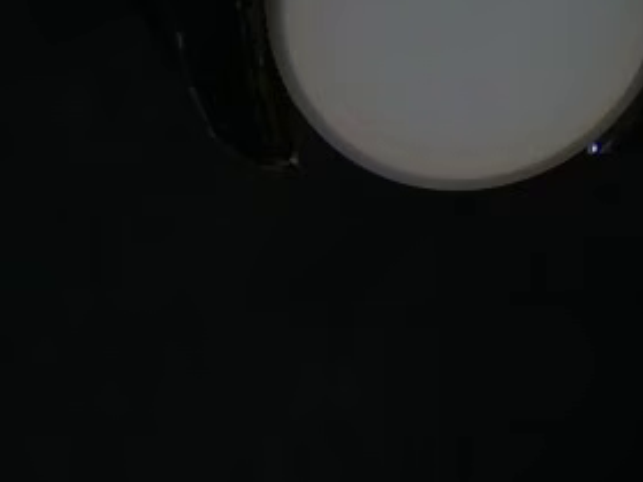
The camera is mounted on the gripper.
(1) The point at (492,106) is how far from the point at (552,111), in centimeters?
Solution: 0.5 centimeters.
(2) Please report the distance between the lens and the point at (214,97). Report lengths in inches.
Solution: 3.4 inches.
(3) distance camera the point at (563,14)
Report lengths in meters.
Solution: 0.075 meters.
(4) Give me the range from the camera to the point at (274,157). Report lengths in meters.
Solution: 0.091 meters.
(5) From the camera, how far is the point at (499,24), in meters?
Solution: 0.075 meters.
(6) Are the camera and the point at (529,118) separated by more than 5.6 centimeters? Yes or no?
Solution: Yes.
